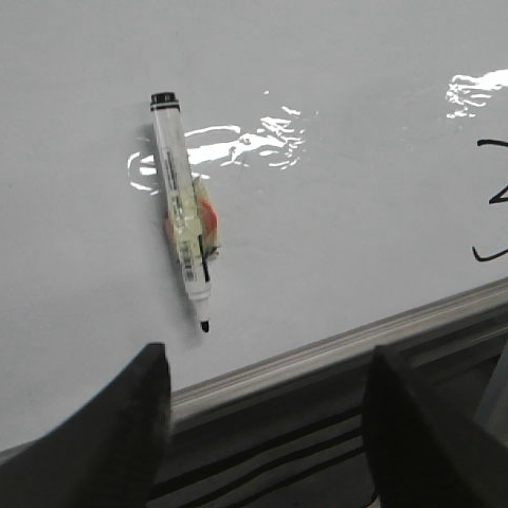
- the marker, width
- Around 1.7 centimeters, I'd say.
- What's the real length of the marker, longest dimension?
- Approximately 13.4 centimeters.
- What's the distance to the marker from the camera position?
- 28.1 centimeters or so.
